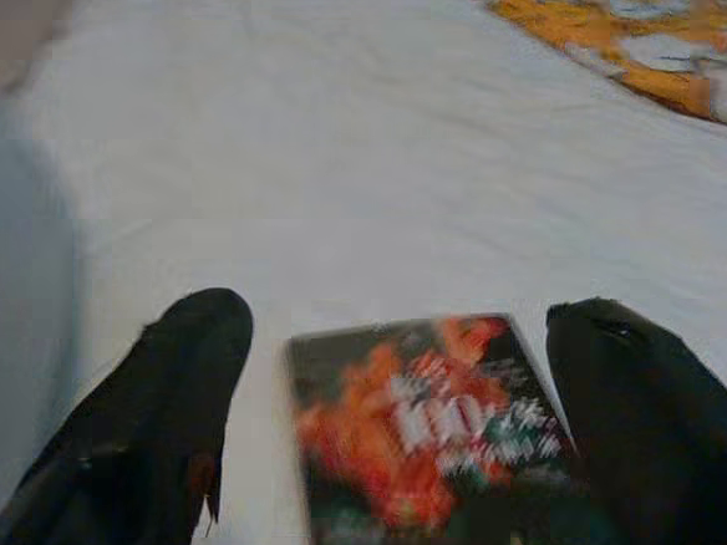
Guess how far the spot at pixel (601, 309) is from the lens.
8.8 centimeters
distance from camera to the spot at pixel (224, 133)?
49.4 centimeters
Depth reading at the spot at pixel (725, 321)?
37.1 centimeters
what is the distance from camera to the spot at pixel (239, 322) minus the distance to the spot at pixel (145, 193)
-30.8 centimeters
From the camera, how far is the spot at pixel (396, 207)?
43.0 centimeters
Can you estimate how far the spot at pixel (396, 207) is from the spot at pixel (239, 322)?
34.3 centimeters
